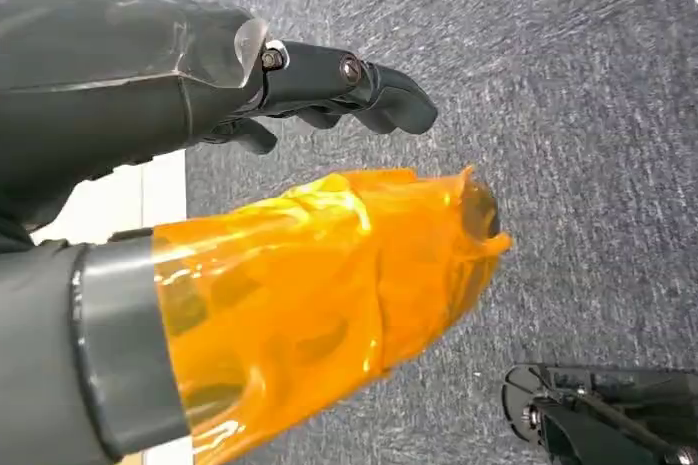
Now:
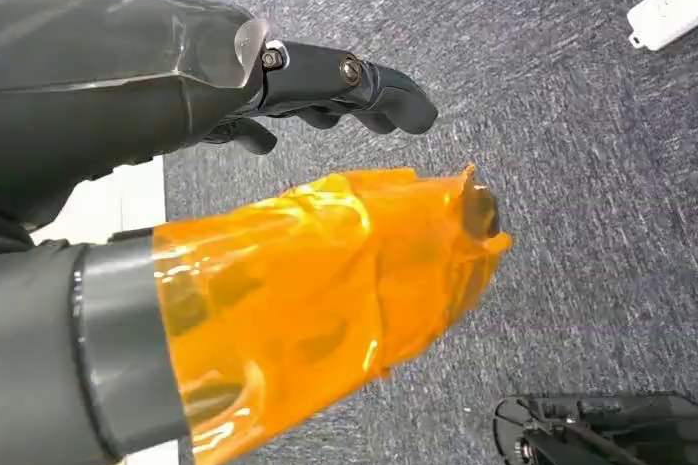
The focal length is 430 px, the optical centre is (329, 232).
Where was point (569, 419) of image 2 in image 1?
[581, 390]
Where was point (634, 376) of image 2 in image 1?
[653, 352]
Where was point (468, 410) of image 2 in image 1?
[478, 375]
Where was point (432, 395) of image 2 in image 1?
[443, 358]
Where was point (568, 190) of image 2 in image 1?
[603, 158]
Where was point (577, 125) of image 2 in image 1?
[621, 88]
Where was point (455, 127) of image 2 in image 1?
[488, 87]
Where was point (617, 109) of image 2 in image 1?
[667, 72]
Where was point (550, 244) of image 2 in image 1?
[578, 214]
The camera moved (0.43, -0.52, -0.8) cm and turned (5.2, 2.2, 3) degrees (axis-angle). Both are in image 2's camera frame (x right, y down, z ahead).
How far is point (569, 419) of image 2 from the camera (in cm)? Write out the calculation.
Same point in image 1: (581, 390)
Lens distortion: small
Corrected for the turn = (581, 390) rotated by (-5.2, -2.2, -3) degrees = (577, 418)
Parallax in x = 577 - 569 = 8 px, too small to triangulate
Depth ~ 47.6 cm
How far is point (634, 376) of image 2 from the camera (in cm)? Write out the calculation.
Same point in image 1: (653, 352)
Lens distortion: small
Corrected for the turn = (653, 352) rotated by (-5.2, -2.2, -3) degrees = (643, 374)
Parallax in x = 643 - 634 = 9 px, too small to triangulate
Depth ~ 46.1 cm
